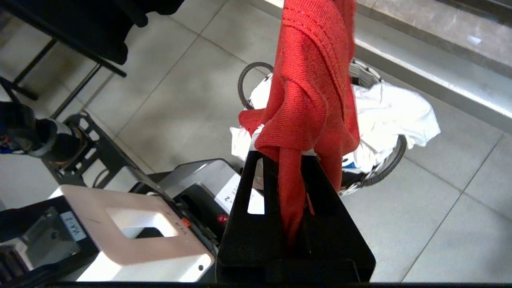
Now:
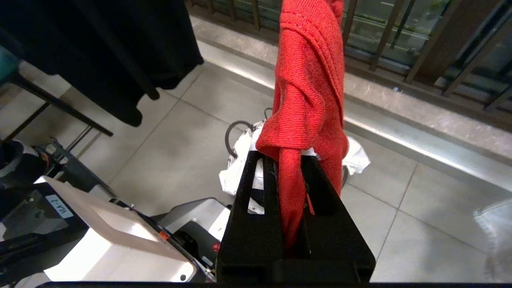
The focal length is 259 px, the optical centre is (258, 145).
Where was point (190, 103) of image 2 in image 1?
[210, 39]
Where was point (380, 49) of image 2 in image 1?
out of view
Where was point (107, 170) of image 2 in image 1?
[119, 115]
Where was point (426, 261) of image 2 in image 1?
[493, 263]
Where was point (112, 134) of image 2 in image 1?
[125, 75]
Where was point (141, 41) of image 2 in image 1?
out of view
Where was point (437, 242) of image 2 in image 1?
out of view
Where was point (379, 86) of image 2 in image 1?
[472, 16]
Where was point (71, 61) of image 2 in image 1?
out of view
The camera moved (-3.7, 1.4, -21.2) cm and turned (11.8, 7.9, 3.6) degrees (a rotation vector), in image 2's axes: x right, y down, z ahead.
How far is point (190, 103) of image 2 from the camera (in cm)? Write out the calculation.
Match in image 1: (210, 39)
Lens distortion: small
Without the rotation = (210, 39) rotated by (-11.8, -7.9, -3.6) degrees = (171, 99)
Parallax in x = 171 − 190 = -19 px
Pixels from centre = 171 − 258 = -87 px
Depth = (focal length × move right − pixels from centre × move ahead) / parallax = (259 × (-3.7) − (-87) × (-21.2)) / (-19) = (-958.3 − 1844.4) / (-19) = -2802.7 / (-19) = 147.5 cm
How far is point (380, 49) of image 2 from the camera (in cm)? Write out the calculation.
Match in image 1: out of view, so can't triangulate
Depth ≈ 87.4 cm
